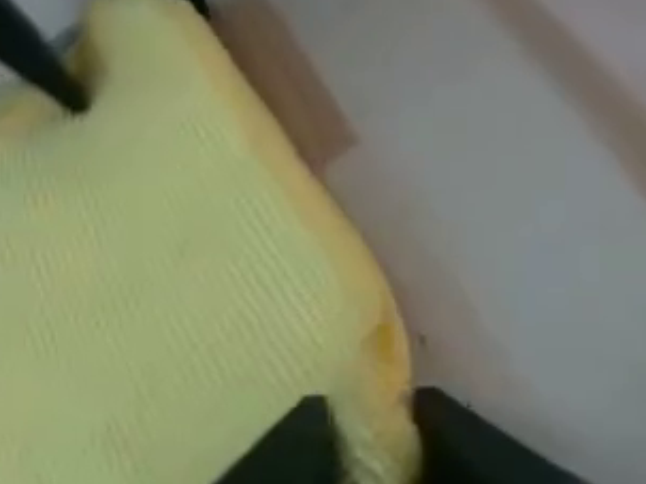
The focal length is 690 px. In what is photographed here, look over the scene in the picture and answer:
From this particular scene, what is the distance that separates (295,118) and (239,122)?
11 millimetres

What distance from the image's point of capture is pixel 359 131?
117 millimetres

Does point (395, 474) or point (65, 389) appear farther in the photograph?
point (65, 389)

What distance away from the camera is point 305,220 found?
0.376ft

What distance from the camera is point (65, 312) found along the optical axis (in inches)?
4.87

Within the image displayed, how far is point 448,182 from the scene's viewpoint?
4.23 inches

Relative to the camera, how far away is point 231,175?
12.4cm

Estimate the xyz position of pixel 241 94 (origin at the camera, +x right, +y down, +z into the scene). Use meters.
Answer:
(-0.015, -0.027, 0.129)

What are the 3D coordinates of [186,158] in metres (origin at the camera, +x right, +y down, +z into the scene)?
(-0.025, -0.015, 0.129)

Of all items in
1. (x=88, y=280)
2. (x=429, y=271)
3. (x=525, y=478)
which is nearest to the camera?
(x=525, y=478)

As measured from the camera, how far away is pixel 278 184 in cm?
11.9

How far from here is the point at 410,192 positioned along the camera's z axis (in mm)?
109

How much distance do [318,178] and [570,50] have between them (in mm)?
44

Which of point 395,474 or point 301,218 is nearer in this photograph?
point 395,474

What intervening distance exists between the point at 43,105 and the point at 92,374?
2.42 inches

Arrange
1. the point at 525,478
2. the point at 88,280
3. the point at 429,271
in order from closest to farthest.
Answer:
the point at 525,478
the point at 429,271
the point at 88,280

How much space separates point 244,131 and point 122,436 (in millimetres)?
57

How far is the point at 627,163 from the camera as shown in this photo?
10.0 centimetres

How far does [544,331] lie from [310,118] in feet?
0.178

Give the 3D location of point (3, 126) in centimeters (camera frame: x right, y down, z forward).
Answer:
(-6.8, -2.4, 14.6)

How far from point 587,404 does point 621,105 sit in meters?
0.045

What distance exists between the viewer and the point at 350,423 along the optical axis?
0.313ft
